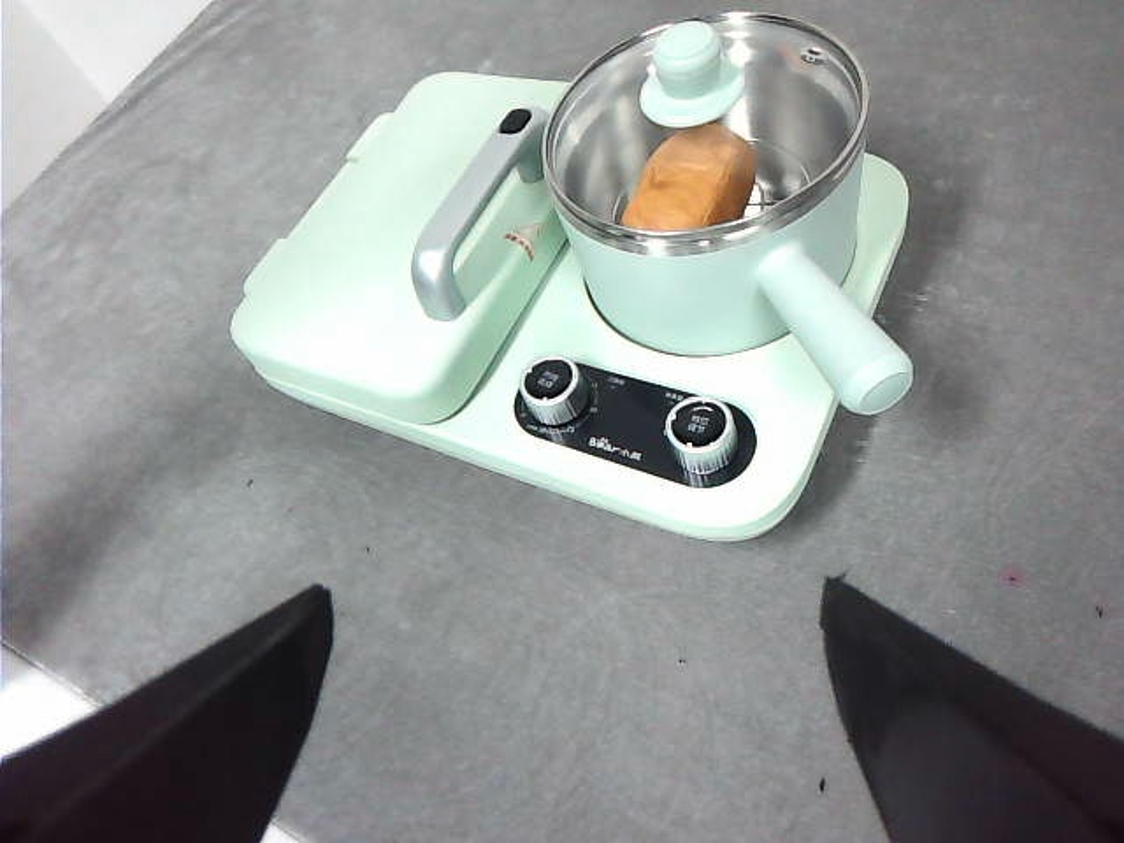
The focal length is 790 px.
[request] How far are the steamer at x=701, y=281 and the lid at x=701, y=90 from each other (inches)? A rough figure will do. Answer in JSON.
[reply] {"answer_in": 3}
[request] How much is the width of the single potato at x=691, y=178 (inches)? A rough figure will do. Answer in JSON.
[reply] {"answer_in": 2}
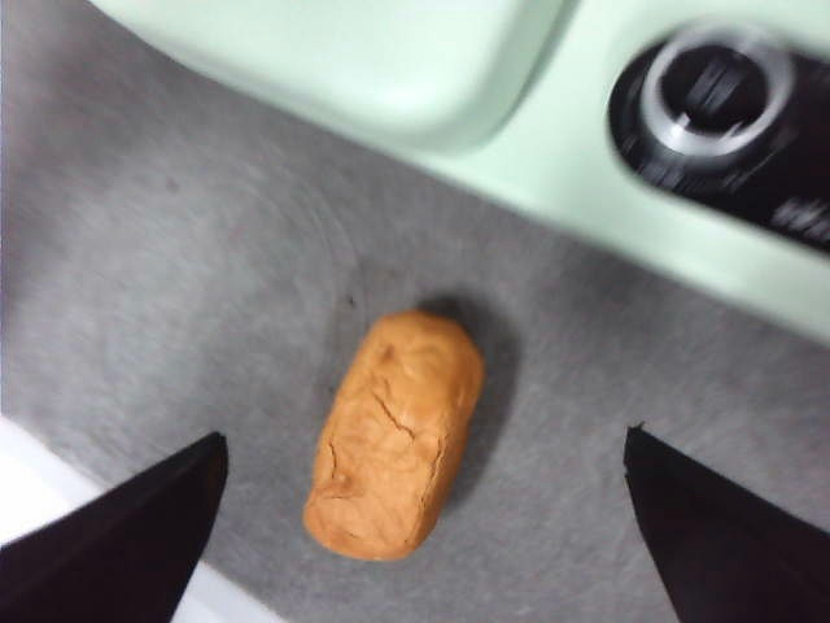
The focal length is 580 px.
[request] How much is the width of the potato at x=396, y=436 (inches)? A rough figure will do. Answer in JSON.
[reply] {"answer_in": 2}
